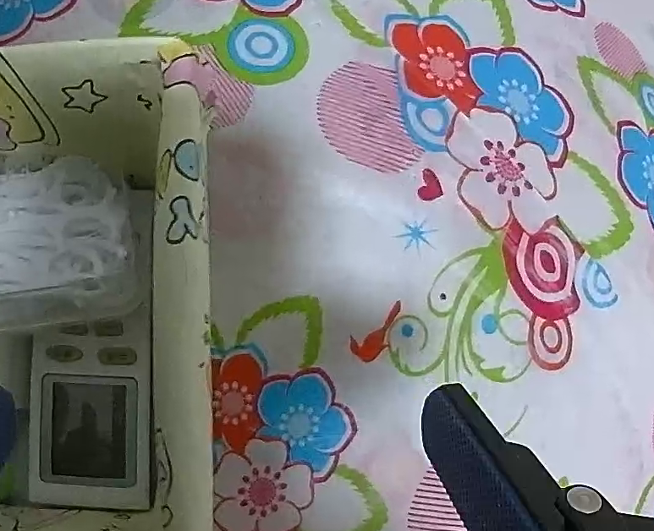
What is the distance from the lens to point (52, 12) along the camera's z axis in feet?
0.768

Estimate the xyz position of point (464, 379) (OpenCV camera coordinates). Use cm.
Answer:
(6.3, 5.0, 22.5)

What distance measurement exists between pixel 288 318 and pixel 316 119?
0.097m

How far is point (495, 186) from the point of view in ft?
0.842

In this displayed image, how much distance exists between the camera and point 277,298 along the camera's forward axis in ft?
0.712

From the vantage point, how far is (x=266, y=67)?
9.77 inches

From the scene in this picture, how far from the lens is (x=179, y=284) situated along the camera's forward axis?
116 mm

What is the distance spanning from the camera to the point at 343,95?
0.252 m

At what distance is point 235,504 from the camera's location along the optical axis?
19.0 centimetres

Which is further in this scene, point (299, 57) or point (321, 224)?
point (299, 57)

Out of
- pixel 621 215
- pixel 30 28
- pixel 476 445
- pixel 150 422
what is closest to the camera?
pixel 476 445

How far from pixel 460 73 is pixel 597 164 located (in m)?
0.099

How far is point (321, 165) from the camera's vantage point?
238 millimetres

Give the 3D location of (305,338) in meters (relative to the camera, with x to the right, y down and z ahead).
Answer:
(-0.008, 0.030, 0.215)

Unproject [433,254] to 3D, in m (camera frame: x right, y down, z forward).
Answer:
(0.050, -0.005, 0.238)

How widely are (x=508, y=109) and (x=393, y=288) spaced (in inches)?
5.11

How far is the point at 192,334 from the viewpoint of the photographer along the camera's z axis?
0.375 ft

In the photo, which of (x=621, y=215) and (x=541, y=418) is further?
(x=621, y=215)

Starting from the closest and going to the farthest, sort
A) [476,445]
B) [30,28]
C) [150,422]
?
[476,445], [150,422], [30,28]

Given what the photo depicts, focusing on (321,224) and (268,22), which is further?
(268,22)

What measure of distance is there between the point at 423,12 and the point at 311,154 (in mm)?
128

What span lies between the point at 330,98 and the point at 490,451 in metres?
0.199

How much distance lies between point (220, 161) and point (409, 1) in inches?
6.33
